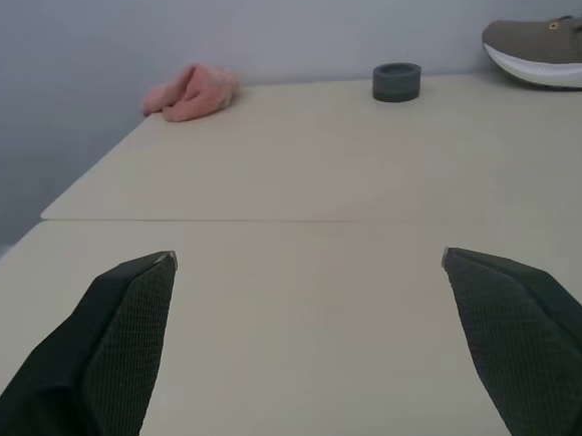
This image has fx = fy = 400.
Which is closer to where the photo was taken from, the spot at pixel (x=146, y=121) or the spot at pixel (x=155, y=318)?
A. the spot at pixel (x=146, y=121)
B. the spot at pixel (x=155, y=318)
B

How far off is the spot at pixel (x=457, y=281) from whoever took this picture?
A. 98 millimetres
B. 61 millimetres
A

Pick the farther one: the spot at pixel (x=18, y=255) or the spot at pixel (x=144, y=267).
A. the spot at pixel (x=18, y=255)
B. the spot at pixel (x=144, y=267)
A

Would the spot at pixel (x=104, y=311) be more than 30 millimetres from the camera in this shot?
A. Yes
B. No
A

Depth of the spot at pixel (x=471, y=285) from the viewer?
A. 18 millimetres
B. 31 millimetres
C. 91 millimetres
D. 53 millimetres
C

